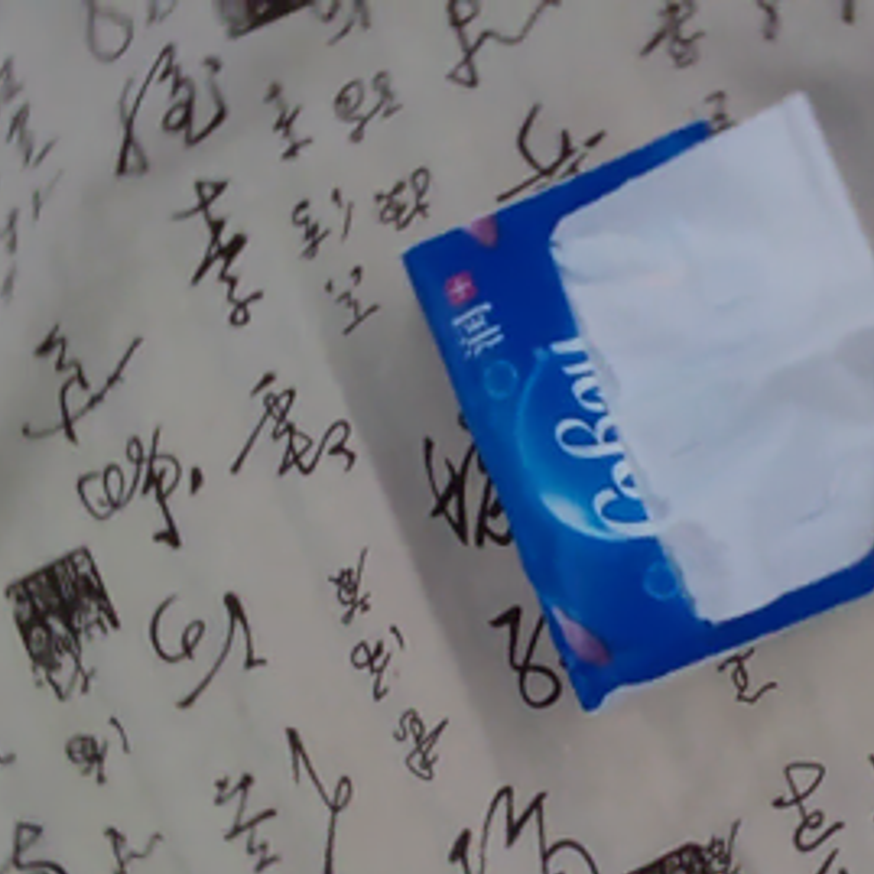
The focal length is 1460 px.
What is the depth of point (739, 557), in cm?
38.6
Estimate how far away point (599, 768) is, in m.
0.45
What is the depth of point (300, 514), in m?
0.46
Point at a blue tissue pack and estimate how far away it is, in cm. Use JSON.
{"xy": [631, 635], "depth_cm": 39.8}
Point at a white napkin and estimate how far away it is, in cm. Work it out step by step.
Pixel: (716, 264)
Edges: (673, 165), (834, 569)
Apparent size = √((834 − 673)² + (569 − 165)²) = 435 px
Actual size ≈ 11.6 cm
Distance from the camera = focal length × actual size / apparent size = 1460 × 11.6 / 435 = 38.9 cm
